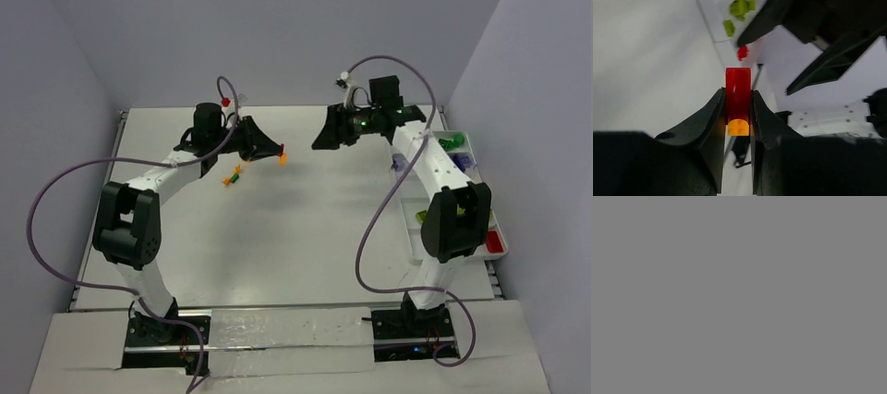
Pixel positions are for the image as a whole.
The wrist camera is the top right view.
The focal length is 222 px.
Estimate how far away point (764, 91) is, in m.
0.830
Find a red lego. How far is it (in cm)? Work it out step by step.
Location: (738, 84)
Endpoints: (738, 67), (738, 136)
Span in pixels = 136 - 67 = 69 px
Physical span ≈ 4.3 cm
Distance = focal length × physical span / span in pixels = 222 × 4.3 / 69 = 13.8 cm
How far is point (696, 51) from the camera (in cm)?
46.9
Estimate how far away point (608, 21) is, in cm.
29.0
